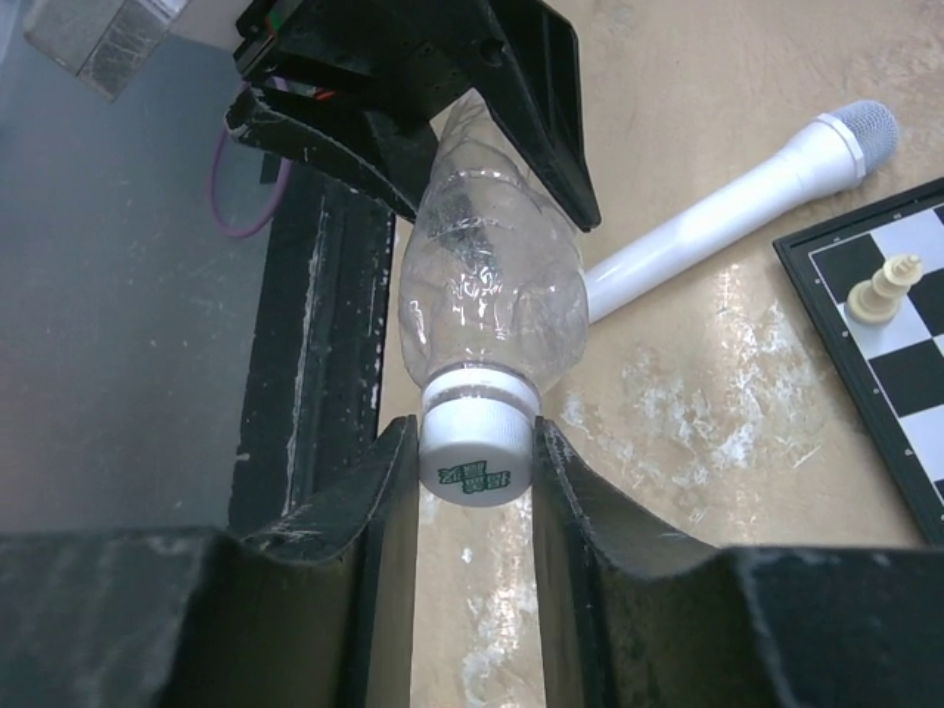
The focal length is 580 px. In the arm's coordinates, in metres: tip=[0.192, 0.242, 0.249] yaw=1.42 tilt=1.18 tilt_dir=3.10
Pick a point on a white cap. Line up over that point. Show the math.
White cap: at (477, 443)
Spot straight below the gripper: (478, 432)
Error right in the image: about 0.004 m
Error up in the image: about -0.005 m
Image right, in the arm's axes = (cos(yaw), sin(yaw)) = (cos(1.42), sin(1.42)) = (0.150, 0.989)
Image up, in the arm's axes = (-sin(yaw), cos(yaw)) = (-0.989, 0.150)
Move = error right * image right + error up * image up = 0.004 * (0.150, 0.989) + (-0.005) * (-0.989, 0.150) = (0.006, 0.003) m
New position = tip + move = (0.192, 0.242) + (0.006, 0.003) = (0.198, 0.245) m
Distance to move = sqrt(0.006^2 + 0.003^2) = 0.007 m
Lined up before the move (within 0.02 m)? 0.007 < 0.02, so yes
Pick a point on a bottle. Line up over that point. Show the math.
Bottle: at (493, 291)
Spot straight below the gripper: (478, 432)
Error right in the image: about 0.004 m
Error up in the image: about 0.038 m
Image right, in the arm's axes = (cos(yaw), sin(yaw)) = (cos(1.42), sin(1.42)) = (0.150, 0.989)
Image up, in the arm's axes = (-sin(yaw), cos(yaw)) = (-0.989, 0.150)
Move = error right * image right + error up * image up = 0.004 * (0.150, 0.989) + 0.038 * (-0.989, 0.150) = (-0.037, 0.010) m
New position = tip + move = (0.192, 0.242) + (-0.037, 0.010) = (0.155, 0.252) m
Distance to move = sqrt((-0.037)^2 + 0.010^2) = 0.038 m
Lined up before the move (within 0.02 m)? 0.038 >= 0.02, so no
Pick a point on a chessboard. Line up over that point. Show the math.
Chessboard: at (890, 365)
Spot straight below the gripper: (478, 432)
Error right in the image: about 0.177 m
Error up in the image: about 0.064 m
Image right, in the arm's axes = (cos(yaw), sin(yaw)) = (cos(1.42), sin(1.42)) = (0.150, 0.989)
Image up, in the arm's axes = (-sin(yaw), cos(yaw)) = (-0.989, 0.150)
Move = error right * image right + error up * image up = 0.177 * (0.150, 0.989) + 0.064 * (-0.989, 0.150) = (-0.037, 0.185) m
New position = tip + move = (0.192, 0.242) + (-0.037, 0.185) = (0.155, 0.427) m
Distance to move = sqrt((-0.037)^2 + 0.185^2) = 0.189 m
Lined up before the move (within 0.02 m)? 0.189 >= 0.02, so no
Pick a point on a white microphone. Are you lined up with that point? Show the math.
White microphone: at (841, 148)
Spot straight below the gripper: (478, 432)
Error right in the image: about 0.165 m
Error up in the image: about 0.189 m
Image right, in the arm's axes = (cos(yaw), sin(yaw)) = (cos(1.42), sin(1.42)) = (0.150, 0.989)
Image up, in the arm's axes = (-sin(yaw), cos(yaw)) = (-0.989, 0.150)
Move = error right * image right + error up * image up = 0.165 * (0.150, 0.989) + 0.189 * (-0.989, 0.150) = (-0.162, 0.192) m
New position = tip + move = (0.192, 0.242) + (-0.162, 0.192) = (0.030, 0.434) m
Distance to move = sqrt((-0.162)^2 + 0.192^2) = 0.251 m
Lined up (within 0.02 m)? 0.251 >= 0.02, so no
